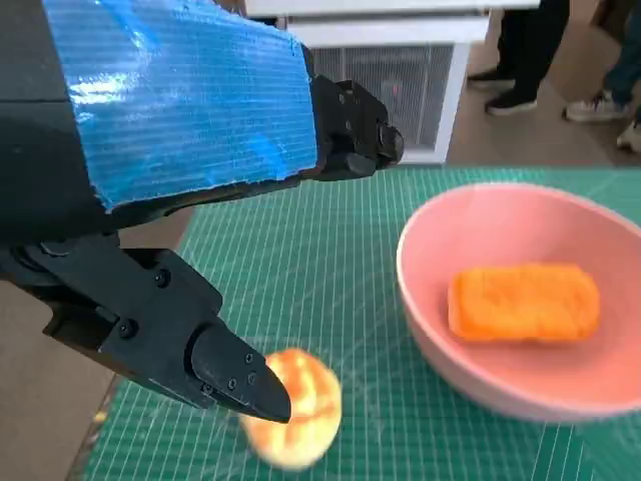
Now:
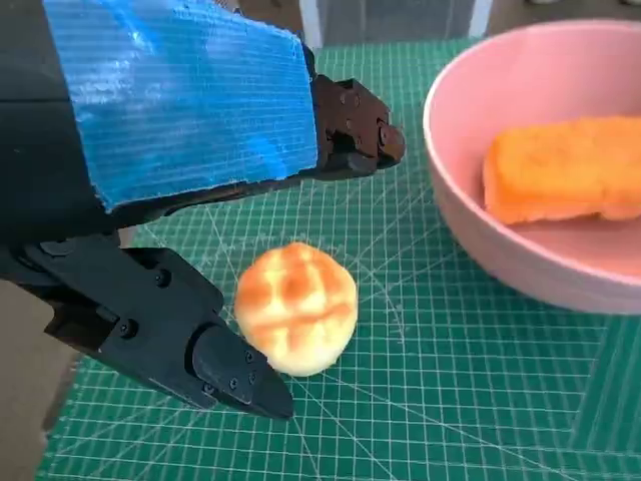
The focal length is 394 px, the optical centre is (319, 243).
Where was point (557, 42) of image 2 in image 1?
[495, 198]
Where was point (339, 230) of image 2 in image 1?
[325, 334]
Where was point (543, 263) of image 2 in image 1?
[483, 379]
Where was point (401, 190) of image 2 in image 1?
[378, 301]
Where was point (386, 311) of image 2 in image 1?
[365, 408]
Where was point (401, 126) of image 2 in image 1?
[378, 244]
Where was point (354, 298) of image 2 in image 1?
[338, 397]
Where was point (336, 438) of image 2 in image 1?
out of view
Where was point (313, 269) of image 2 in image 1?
[306, 374]
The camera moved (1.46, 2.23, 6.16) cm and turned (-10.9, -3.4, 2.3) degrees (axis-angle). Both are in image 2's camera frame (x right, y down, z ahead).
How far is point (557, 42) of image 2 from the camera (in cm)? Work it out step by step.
Match in image 1: (495, 198)
Lens distortion: small
With the camera's turn undone = (495, 198) rotated by (10.9, 3.4, -2.3) degrees = (529, 109)
Disparity in y = 109 - 42 = 67 px
Pixels from centre = 109 - 243 = -134 px
Depth = (focal length × move down - pixels from centre × move ahead) / disparity = (394 × 2.23 - (-134) × 6.16) / 67 = (878.62 - (-825.44)) / 67 = 1704.06 / 67 = 25.4 cm
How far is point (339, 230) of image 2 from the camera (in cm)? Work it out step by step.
Match in image 1: (325, 334)
Lens distortion: small
With the camera's turn undone = (325, 334) rotated by (10.9, 3.4, -2.3) degrees = (350, 257)
Disparity in y = 257 - 230 = 27 px
Pixels from centre = 257 - 243 = 14 px
Depth = (focal length × move down - pixels from centre × move ahead) / disparity = (394 × 2.23 - 14 × 6.16) / 27 = (878.62 - 86.24) / 27 = 792.38 / 27 = 29.3 cm
